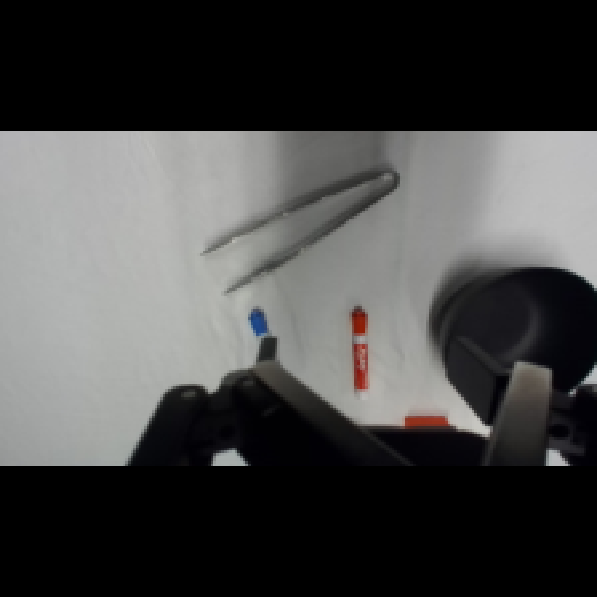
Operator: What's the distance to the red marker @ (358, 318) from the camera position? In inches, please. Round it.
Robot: The red marker @ (358, 318) appears at a camera distance of 16 inches.
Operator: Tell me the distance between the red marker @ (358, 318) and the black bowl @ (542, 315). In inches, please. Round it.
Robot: The red marker @ (358, 318) and the black bowl @ (542, 315) are 9 inches apart.
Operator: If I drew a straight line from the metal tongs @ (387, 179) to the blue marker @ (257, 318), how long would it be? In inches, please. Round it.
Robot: Measured point to point, the metal tongs @ (387, 179) and the blue marker @ (257, 318) are 9 inches apart.
